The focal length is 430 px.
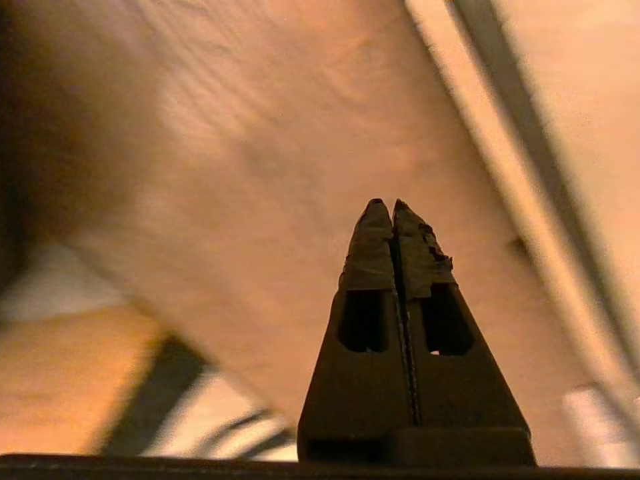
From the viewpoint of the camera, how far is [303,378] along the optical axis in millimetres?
688

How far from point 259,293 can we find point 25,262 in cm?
29.3

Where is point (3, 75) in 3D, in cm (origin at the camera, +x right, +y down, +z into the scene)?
(-34.0, -17.7, 48.4)

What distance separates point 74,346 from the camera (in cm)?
61.6

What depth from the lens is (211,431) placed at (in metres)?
0.70

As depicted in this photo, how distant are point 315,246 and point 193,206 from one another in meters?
0.17

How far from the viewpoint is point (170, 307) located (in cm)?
61.3

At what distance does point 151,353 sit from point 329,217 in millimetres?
325

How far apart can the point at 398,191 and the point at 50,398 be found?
1.914ft

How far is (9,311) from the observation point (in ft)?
1.91

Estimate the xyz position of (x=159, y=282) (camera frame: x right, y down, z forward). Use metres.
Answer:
(-0.217, 0.058, 0.597)

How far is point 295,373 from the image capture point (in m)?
0.68

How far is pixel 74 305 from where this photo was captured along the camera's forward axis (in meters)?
0.59

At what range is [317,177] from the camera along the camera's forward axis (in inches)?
22.84

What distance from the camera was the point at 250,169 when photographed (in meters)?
0.57

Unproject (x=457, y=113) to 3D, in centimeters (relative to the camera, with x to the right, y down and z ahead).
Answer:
(18.7, -17.2, 56.8)

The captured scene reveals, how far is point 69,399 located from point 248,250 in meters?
0.35
